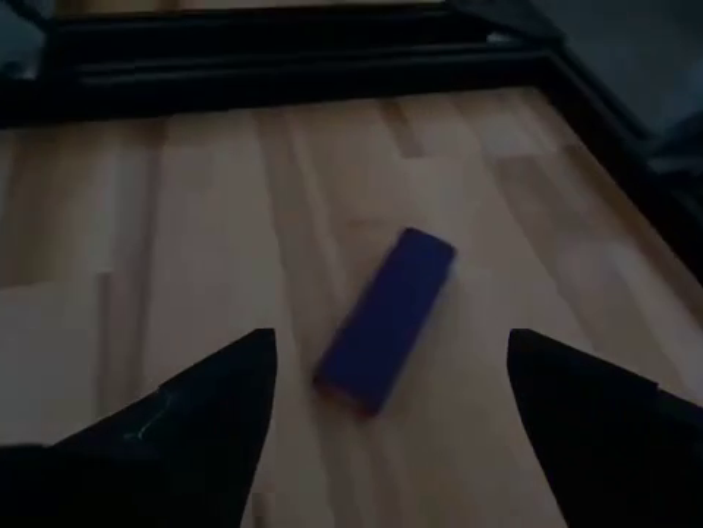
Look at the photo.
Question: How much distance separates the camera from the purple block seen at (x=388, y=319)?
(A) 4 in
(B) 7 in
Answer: B

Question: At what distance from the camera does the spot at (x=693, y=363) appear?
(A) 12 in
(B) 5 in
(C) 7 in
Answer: C

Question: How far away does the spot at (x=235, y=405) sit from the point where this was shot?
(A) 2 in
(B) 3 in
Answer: B

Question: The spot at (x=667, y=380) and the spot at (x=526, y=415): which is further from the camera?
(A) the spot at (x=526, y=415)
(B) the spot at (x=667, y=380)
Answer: B

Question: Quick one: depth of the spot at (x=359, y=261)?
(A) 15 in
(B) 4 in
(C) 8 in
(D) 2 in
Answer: C

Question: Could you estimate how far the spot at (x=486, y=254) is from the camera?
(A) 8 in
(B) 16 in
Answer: A

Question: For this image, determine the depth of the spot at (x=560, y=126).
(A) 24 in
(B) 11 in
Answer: B

